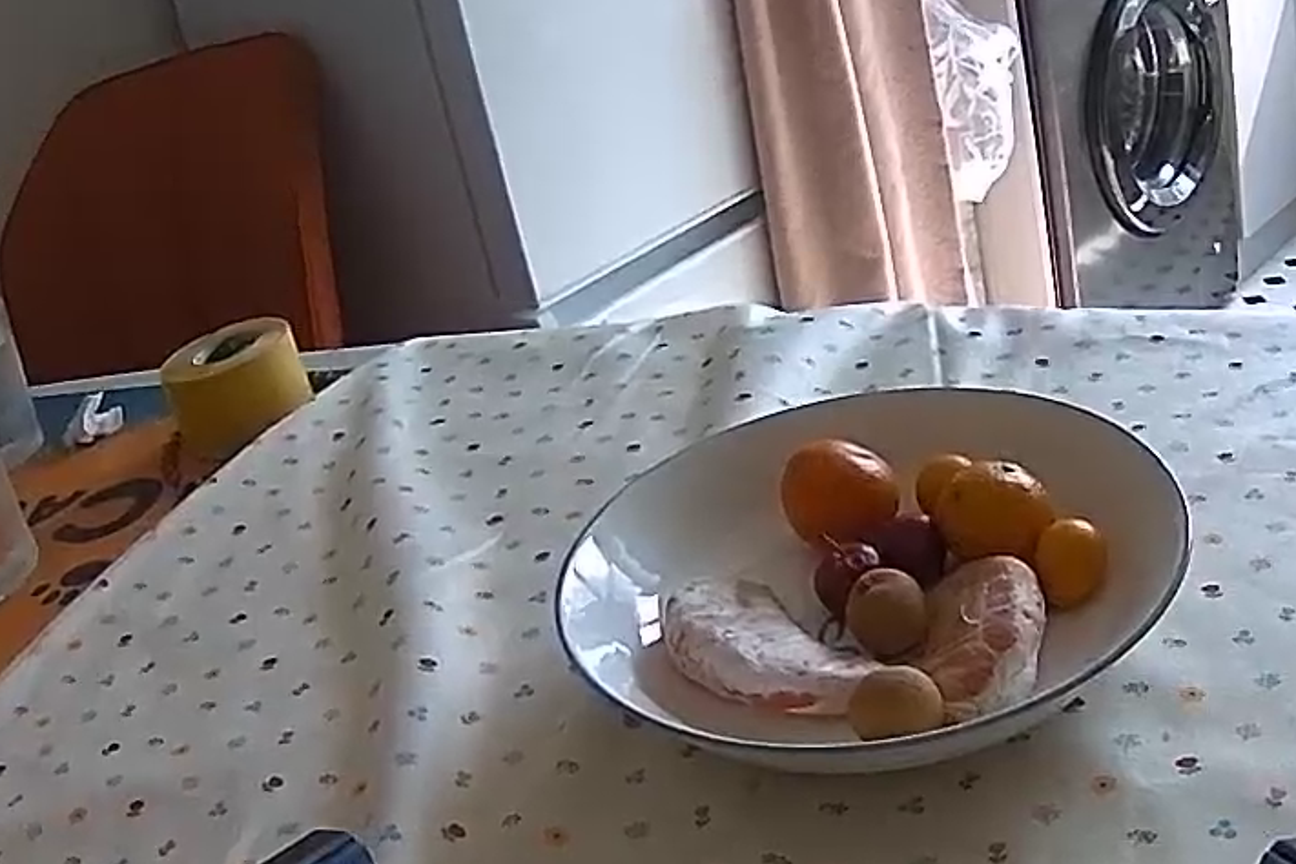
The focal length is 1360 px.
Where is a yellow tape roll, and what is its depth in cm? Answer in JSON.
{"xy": [236, 380], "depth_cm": 68.9}
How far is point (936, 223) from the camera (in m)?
1.54
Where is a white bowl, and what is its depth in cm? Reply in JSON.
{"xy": [691, 520], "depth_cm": 50.2}
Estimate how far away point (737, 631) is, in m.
0.43
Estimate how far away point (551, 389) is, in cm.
69.3
